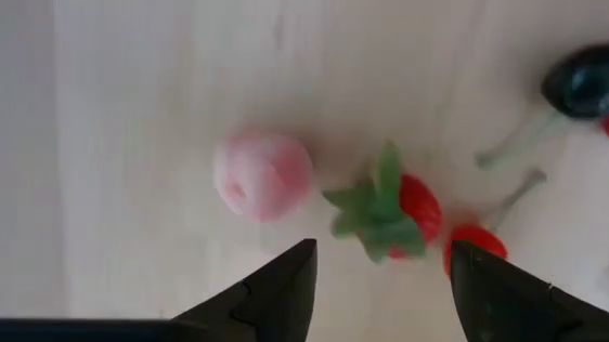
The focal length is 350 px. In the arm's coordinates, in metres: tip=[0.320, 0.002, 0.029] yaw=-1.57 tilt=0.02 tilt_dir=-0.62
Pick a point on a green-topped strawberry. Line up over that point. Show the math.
Green-topped strawberry: at (388, 207)
Where the gripper would land: (378, 236)
Error right in the picture ≈ 0.004 m
Error up in the picture ≈ 0.009 m
Picture right, in the arm's axes = (cos(yaw), sin(yaw)) = (cos(-1.57), sin(-1.57)) = (0.001, -1.000)
Picture up, in the arm's axes = (-sin(yaw), cos(yaw)) = (1.000, 0.001)
Move = error right × picture right + error up × picture up = 0.004 × (0.001, -1.000) + 0.009 × (1.000, 0.001) = (0.009, -0.004) m
New position = tip + move = (0.320, 0.002) + (0.009, -0.004) = (0.329, -0.002) m
Distance to move = √(0.009² + (-0.004)²) = 0.010 m
Already lined up (within 0.02 m)? 0.010 < 0.02, so yes
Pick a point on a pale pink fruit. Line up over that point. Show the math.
Pale pink fruit: at (263, 169)
Where the gripper would land: (378, 236)
Error right in the picture ≈ -0.038 m
Error up in the picture ≈ 0.026 m
Picture right, in the arm's axes = (cos(yaw), sin(yaw)) = (cos(-1.57), sin(-1.57)) = (0.001, -1.000)
Picture up, in the arm's axes = (-sin(yaw), cos(yaw)) = (1.000, 0.001)
Move = error right × picture right + error up × picture up = -0.038 × (0.001, -1.000) + 0.026 × (1.000, 0.001) = (0.026, 0.038) m
New position = tip + move = (0.320, 0.002) + (0.026, 0.038) = (0.346, 0.040) m
Distance to move = √(0.026² + 0.038²) = 0.046 m
Already lined up (within 0.02 m)? 0.046 ≥ 0.02, so no
